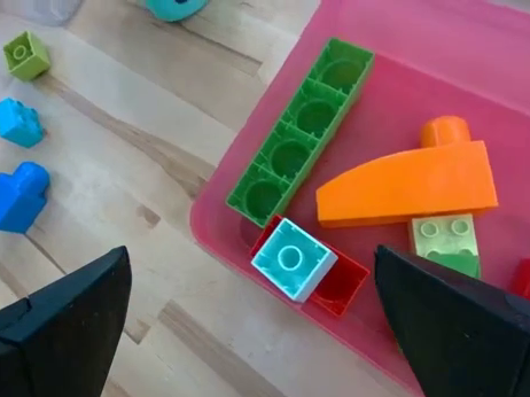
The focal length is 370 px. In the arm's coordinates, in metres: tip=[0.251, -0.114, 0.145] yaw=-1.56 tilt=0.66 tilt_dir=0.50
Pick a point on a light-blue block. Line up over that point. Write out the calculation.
Light-blue block: at (293, 259)
Going straight down, the gripper lands at: (307, 275)
Offset right in the picture ≈ -0.008 m
Offset up in the picture ≈ 0.009 m
Picture right, in the arm's axes = (cos(yaw), sin(yaw)) = (cos(-1.56), sin(-1.56)) = (0.011, -1.000)
Picture up, in the arm's axes = (-sin(yaw), cos(yaw)) = (1.000, 0.011)
Move = offset right * picture right + offset up * picture up = -0.008 * (0.011, -1.000) + 0.009 * (1.000, 0.011) = (0.009, 0.008) m
Target = tip + move = (0.251, -0.114) + (0.009, 0.008) = (0.260, -0.106) m
Distance to move = sqrt(0.009^2 + 0.008^2) = 0.012 m
Lined up before moving (within 0.02 m)? 0.012 < 0.02, so yes
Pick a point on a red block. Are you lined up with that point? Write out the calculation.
Red block: at (336, 290)
Going straight down, the gripper lands at: (307, 275)
Offset right in the picture ≈ 0.012 m
Offset up in the picture ≈ -0.008 m
Picture right, in the arm's axes = (cos(yaw), sin(yaw)) = (cos(-1.56), sin(-1.56)) = (0.011, -1.000)
Picture up, in the arm's axes = (-sin(yaw), cos(yaw)) = (1.000, 0.011)
Move = offset right * picture right + offset up * picture up = 0.012 * (0.011, -1.000) + (-0.008) * (1.000, 0.011) = (-0.008, -0.012) m
Target = tip + move = (0.251, -0.114) + (-0.008, -0.012) = (0.243, -0.126) m
Distance to move = sqrt((-0.008)^2 + (-0.012)^2) = 0.014 m
Lined up (within 0.02 m)? 0.014 < 0.02, so yes
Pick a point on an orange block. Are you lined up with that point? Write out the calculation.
Orange block: at (433, 179)
Going straight down, the gripper lands at: (307, 275)
Offset right in the picture ≈ 0.069 m
Offset up in the picture ≈ 0.053 m
Picture right, in the arm's axes = (cos(yaw), sin(yaw)) = (cos(-1.56), sin(-1.56)) = (0.011, -1.000)
Picture up, in the arm's axes = (-sin(yaw), cos(yaw)) = (1.000, 0.011)
Move = offset right * picture right + offset up * picture up = 0.069 * (0.011, -1.000) + 0.053 * (1.000, 0.011) = (0.054, -0.068) m
Target = tip + move = (0.251, -0.114) + (0.054, -0.068) = (0.305, -0.182) m
Distance to move = sqrt(0.054^2 + (-0.068)^2) = 0.087 m
Lined up (within 0.02 m)? 0.087 >= 0.02, so no
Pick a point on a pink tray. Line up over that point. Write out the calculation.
Pink tray: at (478, 62)
Going straight down, the gripper lands at: (307, 275)
Offset right in the picture ≈ 0.109 m
Offset up in the picture ≈ 0.138 m
Picture right, in the arm's axes = (cos(yaw), sin(yaw)) = (cos(-1.56), sin(-1.56)) = (0.011, -1.000)
Picture up, in the arm's axes = (-sin(yaw), cos(yaw)) = (1.000, 0.011)
Move = offset right * picture right + offset up * picture up = 0.109 * (0.011, -1.000) + 0.138 * (1.000, 0.011) = (0.139, -0.107) m
Target = tip + move = (0.251, -0.114) + (0.139, -0.107) = (0.390, -0.221) m
Distance to move = sqrt(0.139^2 + (-0.107)^2) = 0.175 m
Lined up before moving (within 0.02 m)? 0.175 >= 0.02, so no
